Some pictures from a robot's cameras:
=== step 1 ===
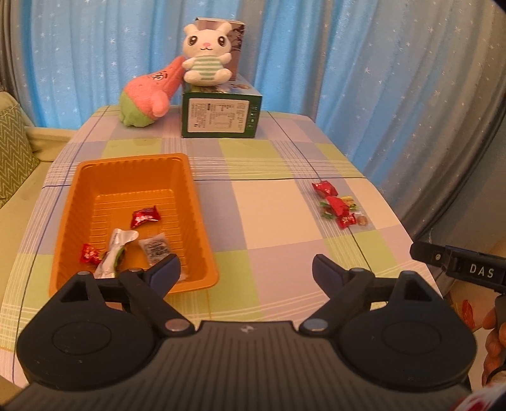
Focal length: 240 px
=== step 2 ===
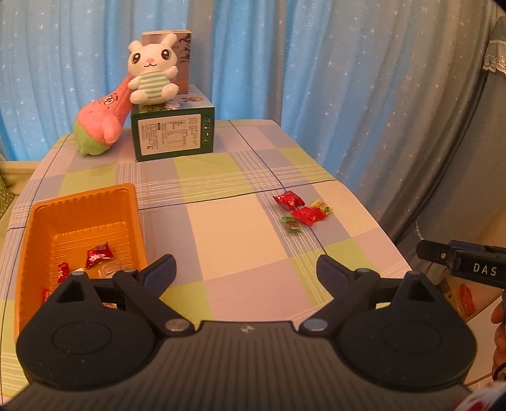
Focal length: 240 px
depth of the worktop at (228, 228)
About 42.2 cm

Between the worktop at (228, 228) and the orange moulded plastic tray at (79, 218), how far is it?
About 27.9 cm

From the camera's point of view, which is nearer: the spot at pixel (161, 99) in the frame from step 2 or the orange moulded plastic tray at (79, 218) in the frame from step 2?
The orange moulded plastic tray at (79, 218) in the frame from step 2

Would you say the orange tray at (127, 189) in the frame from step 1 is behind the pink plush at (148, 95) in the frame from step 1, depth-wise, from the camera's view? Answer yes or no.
No

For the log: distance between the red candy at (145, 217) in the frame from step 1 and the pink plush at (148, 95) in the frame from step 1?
About 36.6 cm

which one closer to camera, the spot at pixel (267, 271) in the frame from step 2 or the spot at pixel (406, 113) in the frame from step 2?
The spot at pixel (267, 271) in the frame from step 2

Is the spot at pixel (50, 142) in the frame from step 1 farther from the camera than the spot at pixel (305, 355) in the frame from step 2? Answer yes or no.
Yes

